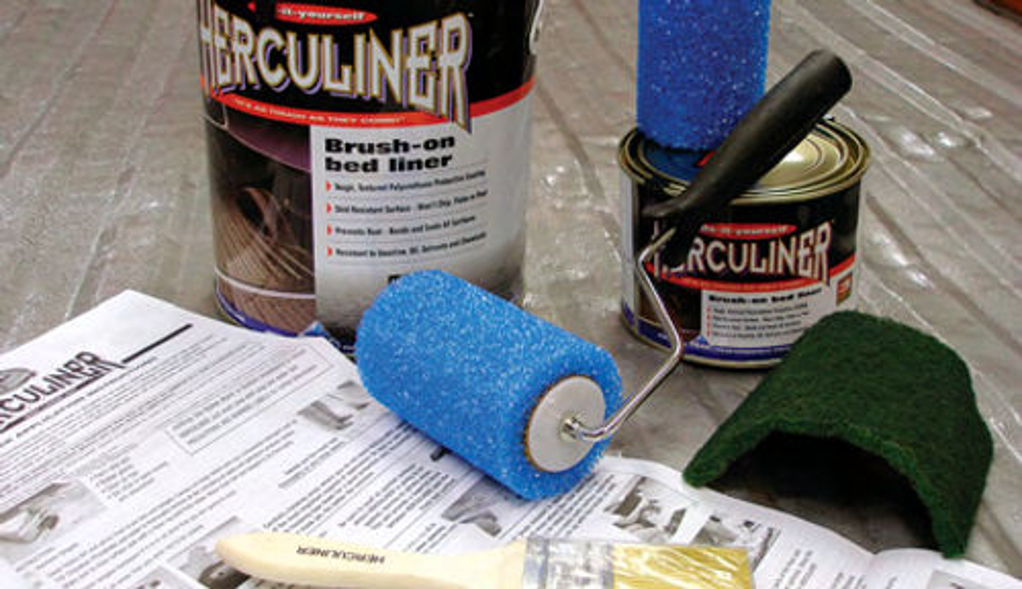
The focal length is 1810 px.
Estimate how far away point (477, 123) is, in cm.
77.2
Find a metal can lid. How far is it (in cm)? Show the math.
Position in the image: (779, 185)
Endpoints: (624, 168), (867, 164)
Size in the image = √((867 - 624)² + (168 - 164)²) = 243 px
Actual size ≈ 10.7 cm
Depth = focal length · actual size / size in the image = 1810 · 10.7 / 243 = 79.7 cm
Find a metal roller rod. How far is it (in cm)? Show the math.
Position in the image: (657, 377)
Endpoints: (601, 440), (673, 230)
Size in the image = √((673 - 601)² + (440 - 230)²) = 222 px
Actual size ≈ 8.6 cm
Depth = focal length · actual size / size in the image = 1810 · 8.6 / 222 = 70.1 cm
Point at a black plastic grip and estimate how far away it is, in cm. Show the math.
Position in the image: (755, 146)
Endpoints: (663, 254), (841, 60)
Size in the image = √((841 - 663)² + (254 - 60)²) = 263 px
Actual size ≈ 10.9 cm
Depth = focal length · actual size / size in the image = 1810 · 10.9 / 263 = 75.0 cm
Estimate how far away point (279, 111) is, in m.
0.755
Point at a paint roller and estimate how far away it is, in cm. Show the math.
Position in the image: (536, 363)
Endpoints: (426, 432), (847, 88)
Size in the image = √((847 - 426)² + (432 - 88)²) = 544 px
Actual size ≈ 21.4 cm
Depth = focal length · actual size / size in the image = 1810 · 21.4 / 544 = 71.2 cm
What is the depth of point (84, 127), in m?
1.049
